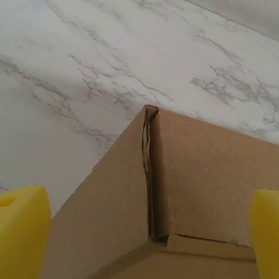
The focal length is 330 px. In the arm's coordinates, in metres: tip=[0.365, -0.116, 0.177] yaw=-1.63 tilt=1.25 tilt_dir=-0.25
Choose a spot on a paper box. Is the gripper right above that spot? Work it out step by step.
Paper box: at (215, 180)
Spot straight below the gripper: (133, 216)
Gap right in the image ≈ 0.026 m
Gap up in the image ≈ 0.015 m
Image right, in the arm's axes = (cos(yaw), sin(yaw)) = (cos(-1.63), sin(-1.63)) = (-0.059, -0.998)
Image up, in the arm's axes = (-sin(yaw), cos(yaw)) = (0.998, -0.059)
Move = gap right · image right + gap up · image up = 0.026 · (-0.059, -0.998) + 0.015 · (0.998, -0.059) = (0.013, -0.027) m
New position = tip + move = (0.365, -0.116) + (0.013, -0.027) = (0.378, -0.143) m
Distance to move = √(0.013² + (-0.027)²) = 0.030 m
Lined up (within 0.02 m)? 0.030 ≥ 0.02, so no
